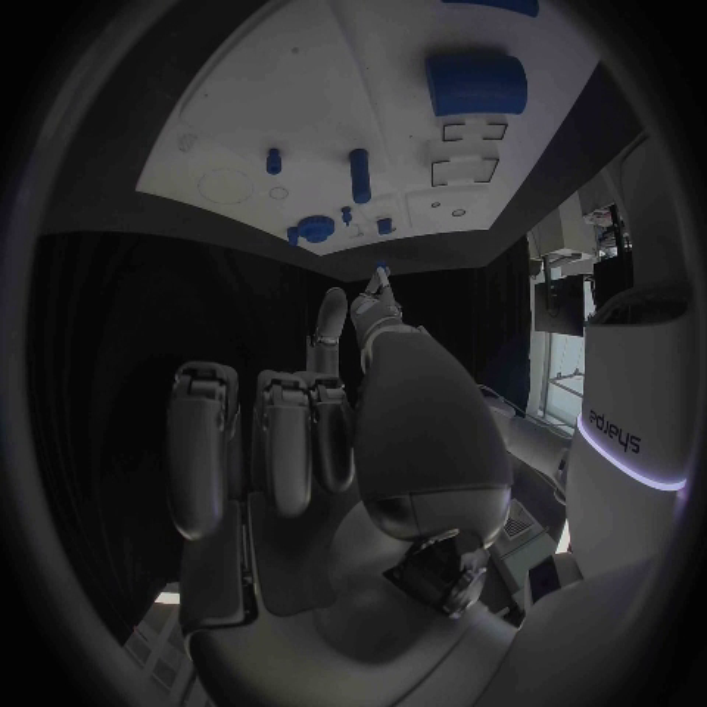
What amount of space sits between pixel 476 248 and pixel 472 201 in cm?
26.7

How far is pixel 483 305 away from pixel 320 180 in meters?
1.313

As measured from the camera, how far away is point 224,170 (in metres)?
0.142

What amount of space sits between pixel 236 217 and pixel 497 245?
55.8cm

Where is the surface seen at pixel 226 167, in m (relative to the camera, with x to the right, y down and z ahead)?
(-0.118, -0.143, 0.139)

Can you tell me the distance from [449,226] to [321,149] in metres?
0.270

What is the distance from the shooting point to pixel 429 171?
0.580 feet

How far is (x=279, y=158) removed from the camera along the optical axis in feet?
0.416

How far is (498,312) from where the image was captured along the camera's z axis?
1094mm

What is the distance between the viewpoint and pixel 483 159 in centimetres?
12.5

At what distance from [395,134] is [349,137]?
0.147ft

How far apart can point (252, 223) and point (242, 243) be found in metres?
0.088

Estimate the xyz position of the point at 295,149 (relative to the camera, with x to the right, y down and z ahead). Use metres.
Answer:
(-0.044, -0.134, 0.129)

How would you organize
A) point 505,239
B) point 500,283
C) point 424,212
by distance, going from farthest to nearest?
point 500,283 > point 505,239 > point 424,212

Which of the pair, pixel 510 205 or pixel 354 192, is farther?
pixel 510 205

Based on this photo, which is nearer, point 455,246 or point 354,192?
point 354,192

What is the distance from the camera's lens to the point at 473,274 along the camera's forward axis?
3.532 feet

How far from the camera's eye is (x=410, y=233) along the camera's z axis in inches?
13.70

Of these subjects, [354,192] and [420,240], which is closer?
[354,192]

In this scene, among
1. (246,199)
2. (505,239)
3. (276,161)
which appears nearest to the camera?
(276,161)

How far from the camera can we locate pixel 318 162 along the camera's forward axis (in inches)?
5.86

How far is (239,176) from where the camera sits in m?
0.157

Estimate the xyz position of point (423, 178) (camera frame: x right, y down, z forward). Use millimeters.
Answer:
(89, -162, 190)
